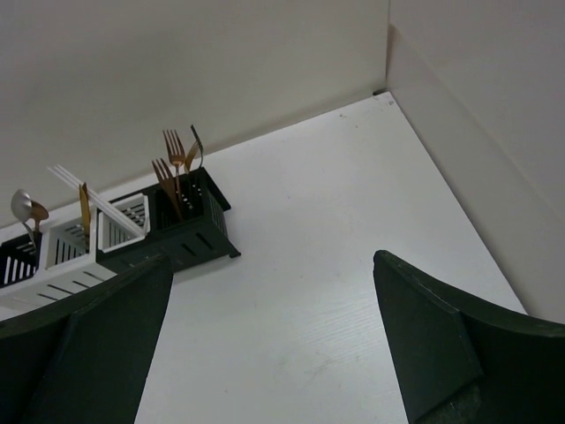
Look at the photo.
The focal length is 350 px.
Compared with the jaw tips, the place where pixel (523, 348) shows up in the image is lower.
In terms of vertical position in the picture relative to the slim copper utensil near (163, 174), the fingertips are further down.
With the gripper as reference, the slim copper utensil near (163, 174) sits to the left.
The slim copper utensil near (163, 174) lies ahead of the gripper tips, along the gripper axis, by 312 mm.
